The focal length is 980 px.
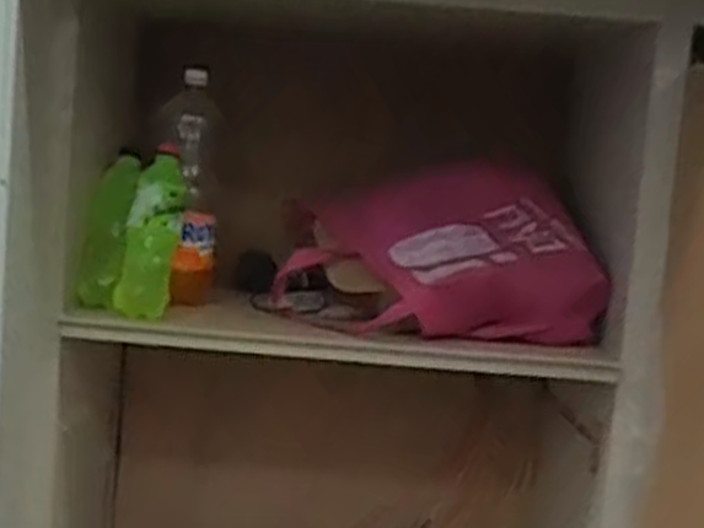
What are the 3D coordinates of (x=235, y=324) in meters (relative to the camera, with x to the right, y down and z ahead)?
(-0.156, 0.081, 1.306)

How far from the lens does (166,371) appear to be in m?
1.527

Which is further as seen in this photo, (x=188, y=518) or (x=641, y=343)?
(x=188, y=518)

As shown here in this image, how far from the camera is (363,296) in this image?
1.226 meters

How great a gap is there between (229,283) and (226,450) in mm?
270

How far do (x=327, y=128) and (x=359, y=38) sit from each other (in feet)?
0.586

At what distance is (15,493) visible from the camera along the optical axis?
43.62 inches

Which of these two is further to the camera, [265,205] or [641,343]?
[265,205]

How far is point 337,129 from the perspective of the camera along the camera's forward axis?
174.4 cm

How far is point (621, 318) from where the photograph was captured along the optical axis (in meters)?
1.180

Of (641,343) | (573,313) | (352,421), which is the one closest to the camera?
(641,343)

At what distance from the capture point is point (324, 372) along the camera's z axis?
1445 mm

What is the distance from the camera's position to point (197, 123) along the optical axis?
1.282 metres

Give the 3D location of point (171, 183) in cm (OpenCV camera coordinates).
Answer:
(-22.2, -9.9, 120.0)

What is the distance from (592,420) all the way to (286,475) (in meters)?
0.522

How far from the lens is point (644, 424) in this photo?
1153 millimetres

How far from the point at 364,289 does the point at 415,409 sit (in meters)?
0.282

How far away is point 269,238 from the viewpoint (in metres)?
1.506

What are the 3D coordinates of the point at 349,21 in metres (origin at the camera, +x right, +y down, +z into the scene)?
(-0.004, -0.406, 1.642)

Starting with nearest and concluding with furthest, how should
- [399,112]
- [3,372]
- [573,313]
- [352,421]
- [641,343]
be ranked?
[3,372]
[641,343]
[573,313]
[352,421]
[399,112]

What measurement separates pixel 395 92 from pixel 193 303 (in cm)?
53.5

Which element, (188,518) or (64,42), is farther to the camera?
(188,518)

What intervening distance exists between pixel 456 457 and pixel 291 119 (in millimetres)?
701
